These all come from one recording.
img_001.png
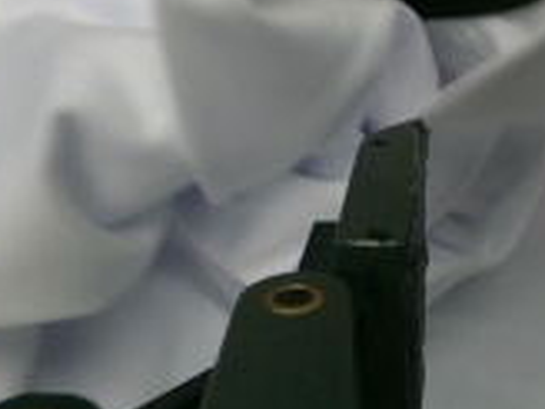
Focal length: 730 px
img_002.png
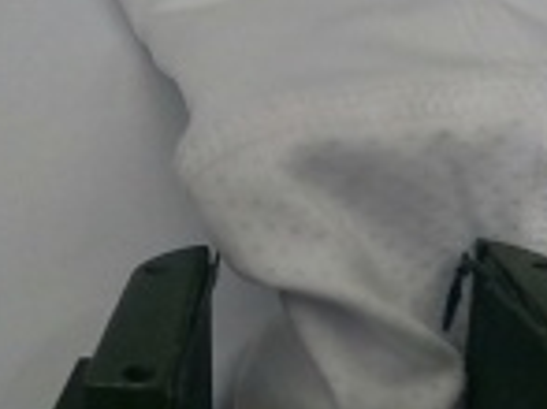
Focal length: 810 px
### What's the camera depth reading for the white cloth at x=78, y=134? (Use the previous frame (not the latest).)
Around 14 cm.

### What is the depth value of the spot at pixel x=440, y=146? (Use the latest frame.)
Around 9 cm.

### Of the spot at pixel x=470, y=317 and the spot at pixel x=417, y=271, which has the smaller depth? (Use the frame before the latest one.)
The spot at pixel x=417, y=271.

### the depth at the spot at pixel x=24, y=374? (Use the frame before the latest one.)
Around 19 cm.

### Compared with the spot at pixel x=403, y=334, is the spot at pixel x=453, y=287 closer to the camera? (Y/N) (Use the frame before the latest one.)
N.

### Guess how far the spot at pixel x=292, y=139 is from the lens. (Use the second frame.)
Around 9 cm.

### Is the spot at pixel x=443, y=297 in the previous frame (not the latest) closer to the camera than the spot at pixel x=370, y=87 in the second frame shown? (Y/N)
N.

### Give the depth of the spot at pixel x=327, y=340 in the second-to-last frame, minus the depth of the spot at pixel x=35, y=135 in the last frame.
-8 cm.

